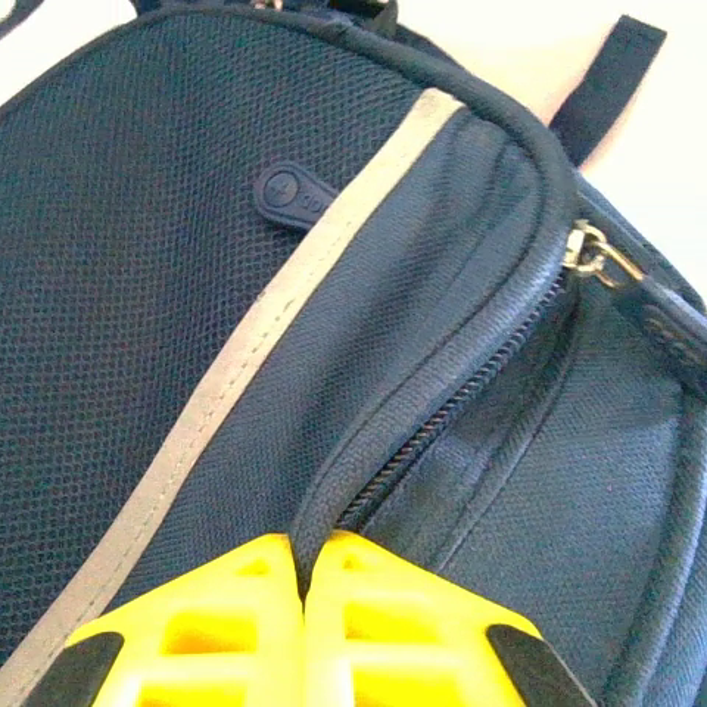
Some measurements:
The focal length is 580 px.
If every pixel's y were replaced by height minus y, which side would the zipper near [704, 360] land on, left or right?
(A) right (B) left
A
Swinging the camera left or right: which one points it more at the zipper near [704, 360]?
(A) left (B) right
B
